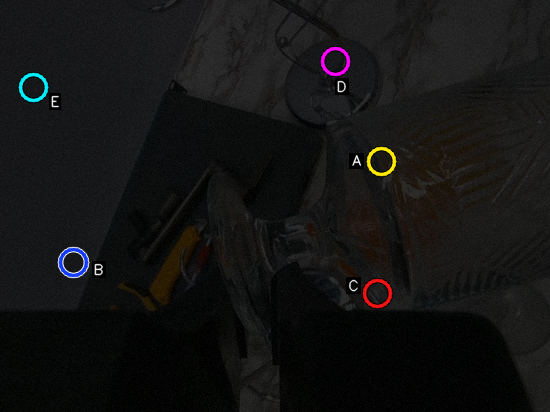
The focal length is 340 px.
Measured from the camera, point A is 86 millimeters away.
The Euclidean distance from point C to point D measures 473 millimeters.
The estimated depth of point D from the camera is 498 millimeters.
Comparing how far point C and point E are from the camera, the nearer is point C.
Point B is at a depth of 590 millimeters.
